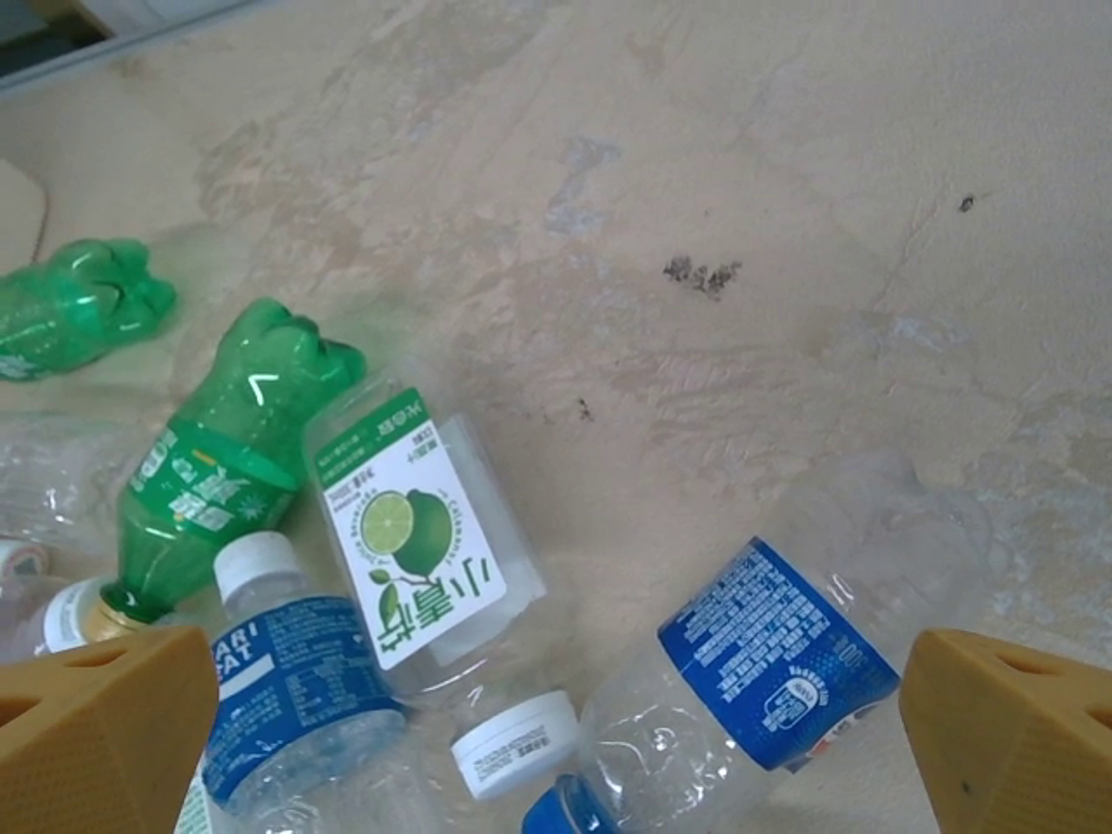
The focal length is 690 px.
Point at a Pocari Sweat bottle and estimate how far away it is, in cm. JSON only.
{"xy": [789, 647], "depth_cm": 17.2}
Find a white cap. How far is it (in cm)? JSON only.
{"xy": [261, 555], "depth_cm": 26.4}
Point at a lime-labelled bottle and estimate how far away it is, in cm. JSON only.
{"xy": [464, 617], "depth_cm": 22.1}
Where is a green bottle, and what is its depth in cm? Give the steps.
Pixel: (87, 303)
Edges: (54, 253), (96, 356)
Size in the image = sqrt((96 - 54)**2 + (356 - 253)**2) = 111 px
Actual size ~ 5.9 cm
Depth = focal length * actual size / size in the image = 690 * 5.9 / 111 = 36.7 cm
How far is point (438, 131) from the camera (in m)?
0.379
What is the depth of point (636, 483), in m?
0.261
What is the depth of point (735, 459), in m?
0.251
